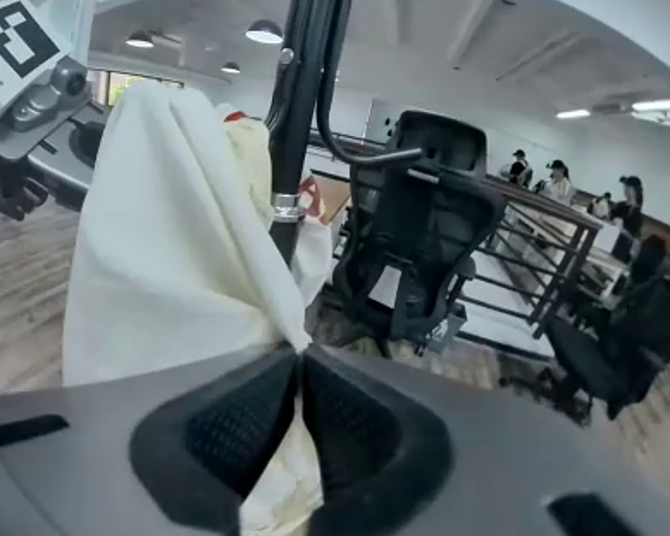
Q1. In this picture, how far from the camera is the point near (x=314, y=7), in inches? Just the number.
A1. 5.3

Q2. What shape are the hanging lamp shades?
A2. Domed, like half spheres

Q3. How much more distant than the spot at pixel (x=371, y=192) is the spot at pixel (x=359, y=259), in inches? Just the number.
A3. 7.9

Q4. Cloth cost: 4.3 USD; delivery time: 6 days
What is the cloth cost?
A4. The cloth cost is 4.3 USD.

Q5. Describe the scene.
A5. A gripper in the foreground pinches a pale cloth near a dark upright pole. Behind it is a large indoor room with a wood-look floor, black office chairs and a dark railing. Several people in dark caps are in the background on the right, and lamps hang from the ceiling.

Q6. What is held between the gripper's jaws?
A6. A piece of off-white cloth is held between the jaws.

